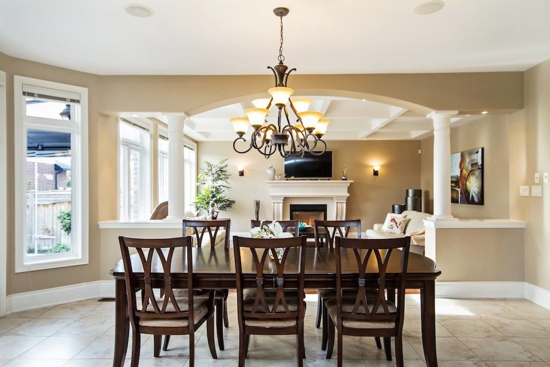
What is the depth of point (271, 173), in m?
8.234
